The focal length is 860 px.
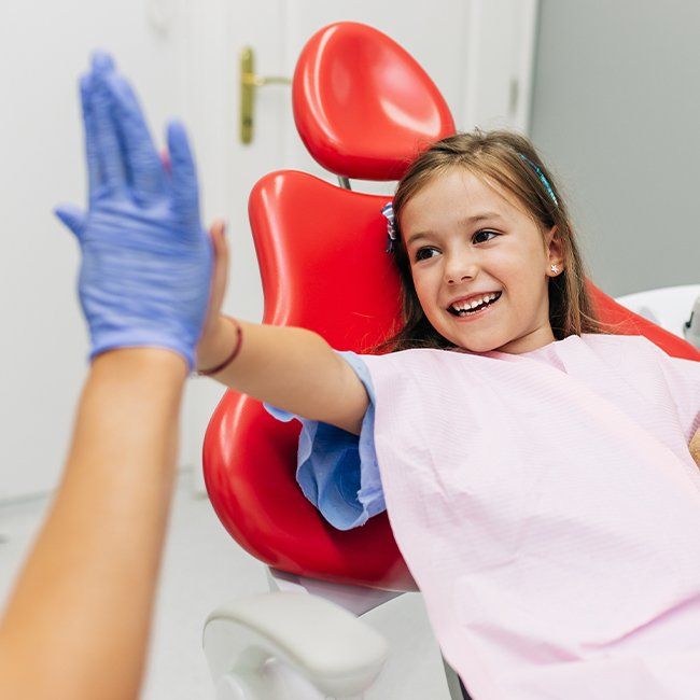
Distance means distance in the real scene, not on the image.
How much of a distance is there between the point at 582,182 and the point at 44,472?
162cm

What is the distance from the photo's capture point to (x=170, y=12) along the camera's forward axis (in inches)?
81.4

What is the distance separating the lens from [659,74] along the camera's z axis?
2.15 meters

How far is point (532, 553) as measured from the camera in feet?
2.59

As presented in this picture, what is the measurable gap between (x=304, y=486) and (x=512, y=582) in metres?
0.23

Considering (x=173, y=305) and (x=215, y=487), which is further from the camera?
(x=215, y=487)

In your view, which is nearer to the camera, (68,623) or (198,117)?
(68,623)

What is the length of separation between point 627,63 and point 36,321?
1.62m

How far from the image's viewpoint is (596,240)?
93.5 inches

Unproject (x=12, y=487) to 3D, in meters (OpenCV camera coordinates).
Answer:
(-0.83, 0.34, 2.12)

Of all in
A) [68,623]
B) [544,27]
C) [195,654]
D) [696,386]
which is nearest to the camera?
[68,623]

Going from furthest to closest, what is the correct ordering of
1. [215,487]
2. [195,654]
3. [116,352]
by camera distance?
[195,654] → [215,487] → [116,352]

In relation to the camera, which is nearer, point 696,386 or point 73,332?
point 696,386

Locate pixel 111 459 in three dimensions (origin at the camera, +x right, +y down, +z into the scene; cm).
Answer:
(-13, 6, 49)

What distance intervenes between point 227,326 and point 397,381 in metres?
0.24

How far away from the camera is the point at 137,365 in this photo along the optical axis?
511 mm

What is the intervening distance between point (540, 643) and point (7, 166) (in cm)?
168

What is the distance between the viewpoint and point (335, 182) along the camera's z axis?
7.47 feet

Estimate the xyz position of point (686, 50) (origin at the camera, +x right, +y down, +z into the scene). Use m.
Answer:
(0.81, -0.73, 2.09)

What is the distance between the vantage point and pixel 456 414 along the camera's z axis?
87 cm

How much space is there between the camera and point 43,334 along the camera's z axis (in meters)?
2.09

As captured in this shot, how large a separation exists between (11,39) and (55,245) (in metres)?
0.46

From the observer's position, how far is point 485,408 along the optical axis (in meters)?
0.89
